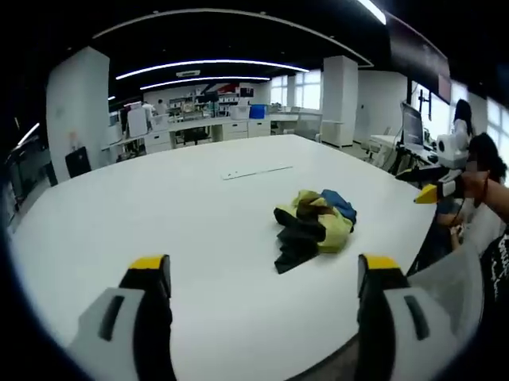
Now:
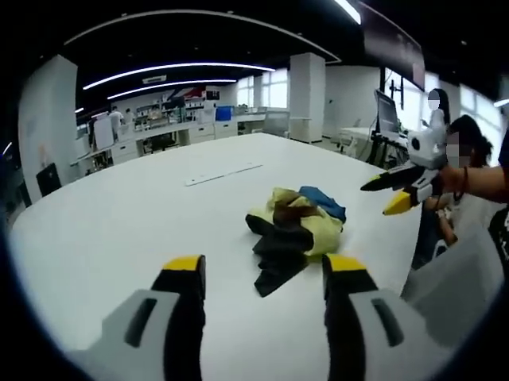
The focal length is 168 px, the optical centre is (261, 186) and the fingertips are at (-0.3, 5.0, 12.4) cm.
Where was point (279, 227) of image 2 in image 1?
[301, 220]
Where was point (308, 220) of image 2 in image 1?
[324, 217]
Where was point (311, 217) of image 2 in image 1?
[326, 215]
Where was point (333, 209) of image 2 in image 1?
[347, 211]
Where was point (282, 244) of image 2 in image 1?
[301, 234]
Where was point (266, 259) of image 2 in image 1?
[287, 244]
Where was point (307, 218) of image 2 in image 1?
[323, 216]
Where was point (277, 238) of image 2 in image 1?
[297, 229]
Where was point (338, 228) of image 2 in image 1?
[348, 228]
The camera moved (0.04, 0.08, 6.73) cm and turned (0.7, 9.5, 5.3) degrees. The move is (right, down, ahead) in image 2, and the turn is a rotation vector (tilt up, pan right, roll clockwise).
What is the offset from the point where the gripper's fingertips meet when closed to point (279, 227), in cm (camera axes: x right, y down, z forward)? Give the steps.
Match in image 1: (301, 220)
Lens distortion: small
With the camera's turn undone = (301, 220) rotated by (-0.7, -9.5, -5.3) degrees = (275, 219)
Shift in y = 219 - 227 = -8 px, too small to triangulate
Depth by eye: about 26.2 cm
Right of the camera = (x - centre x) * depth / focal length = (279 - 261) * 26.2 / 168 = 2.8 cm
Down from the camera = (y - centre y) * depth / focal length = (227 - 186) * 26.2 / 168 = 6.4 cm
From the fingertips = (right, down, depth) - fingertips = (2.8, 6.4, 26.2) - (-0.3, 5.0, 12.4) = (3.1, 1.4, 13.8) cm
Would closing now pinch that exact spot? no
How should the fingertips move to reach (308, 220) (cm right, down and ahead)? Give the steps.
Match in image 1: (324, 217)
Lens distortion: too large to triangulate
Depth by eye: about 26.1 cm
Right of the camera: about 7.6 cm
Down from the camera: about 5.5 cm
From the fingertips = (right, down, depth) - fingertips = (7.6, 5.5, 26.1) - (-0.3, 5.0, 12.4) = (7.9, 0.5, 13.7) cm
Would closing now pinch that exact spot? no
